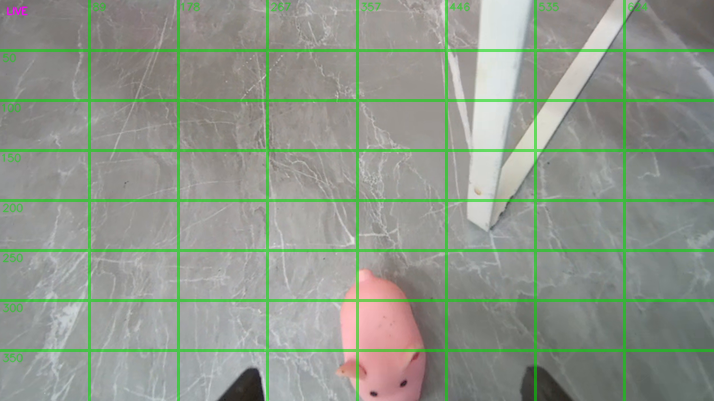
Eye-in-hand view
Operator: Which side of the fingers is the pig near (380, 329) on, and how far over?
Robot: Measured sideways from the fingers, the position of the pig near (380, 329) is 6 mm left.
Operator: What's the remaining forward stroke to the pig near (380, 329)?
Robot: The gripper's remaining advance to be level with the pig near (380, 329) is 41 mm.
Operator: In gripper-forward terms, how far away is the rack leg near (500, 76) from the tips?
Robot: The approach-axis offset between the TCP and the rack leg near (500, 76) is 36 mm.
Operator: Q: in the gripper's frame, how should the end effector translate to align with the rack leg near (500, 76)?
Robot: To aim the arm at the rack leg near (500, 76), jog it 27 mm right and 64 mm up.
